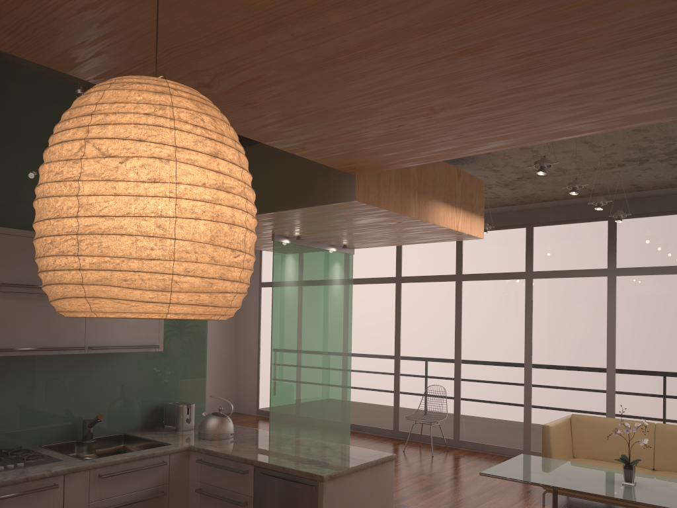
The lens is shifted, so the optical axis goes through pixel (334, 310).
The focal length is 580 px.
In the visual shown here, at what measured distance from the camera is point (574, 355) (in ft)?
24.2

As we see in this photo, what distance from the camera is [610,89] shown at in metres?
2.53

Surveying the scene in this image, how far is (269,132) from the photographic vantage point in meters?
3.19

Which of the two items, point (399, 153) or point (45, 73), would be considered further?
point (45, 73)

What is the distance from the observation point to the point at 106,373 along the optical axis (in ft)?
14.1

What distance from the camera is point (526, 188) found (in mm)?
6913

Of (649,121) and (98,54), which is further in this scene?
(649,121)

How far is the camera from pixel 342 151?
3510mm

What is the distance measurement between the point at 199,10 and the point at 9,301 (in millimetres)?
2265

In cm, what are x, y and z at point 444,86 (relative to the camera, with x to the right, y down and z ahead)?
(48, -97, 253)

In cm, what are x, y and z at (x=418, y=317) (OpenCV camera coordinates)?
(128, 10, 880)

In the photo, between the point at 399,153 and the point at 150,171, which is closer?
the point at 150,171

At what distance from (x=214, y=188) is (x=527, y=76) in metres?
1.88

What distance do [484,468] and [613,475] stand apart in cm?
254

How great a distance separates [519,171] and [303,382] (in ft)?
10.5

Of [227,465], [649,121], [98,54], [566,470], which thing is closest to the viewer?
[98,54]

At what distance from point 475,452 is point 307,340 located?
3415 millimetres

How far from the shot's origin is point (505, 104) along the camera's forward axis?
272 cm

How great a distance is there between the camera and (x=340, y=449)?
3.98m

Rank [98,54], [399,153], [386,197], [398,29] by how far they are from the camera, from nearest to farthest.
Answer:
[398,29] → [98,54] → [399,153] → [386,197]

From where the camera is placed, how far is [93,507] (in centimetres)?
348

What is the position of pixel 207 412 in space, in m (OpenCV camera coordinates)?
(-2.33, 1.87, 10.75)

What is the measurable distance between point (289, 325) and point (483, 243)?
3.59 metres
